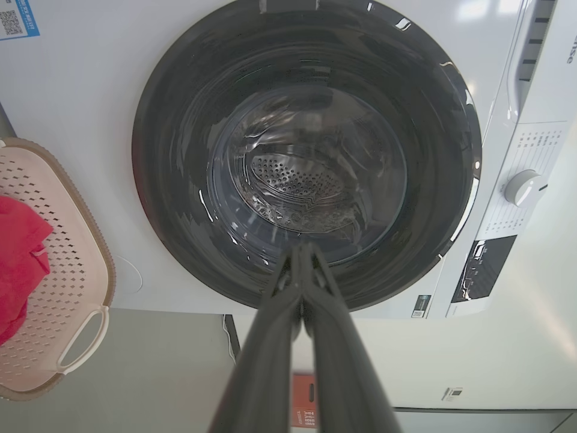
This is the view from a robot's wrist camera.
Of the spot at pixel column 531, row 150 and the spot at pixel column 66, row 252, the one nearer the lens is the spot at pixel column 531, row 150.
Of the spot at pixel column 503, row 22 and the spot at pixel column 217, row 187, the one nearer the lens is the spot at pixel column 503, row 22.
The estimated depth of the spot at pixel column 413, row 228 from the camera is 17.7 inches.
The estimated depth of the spot at pixel column 349, row 219 from the camera is 19.9 inches.
The distance between the lens and the spot at pixel column 14, row 160 is 14.9 inches.
Measured point to point, the spot at pixel column 349, row 219 and the spot at pixel column 531, row 150 are 11.3 inches apart.
Going straight from the spot at pixel column 413, row 228 to the spot at pixel column 217, row 187 covers 12.5 inches.
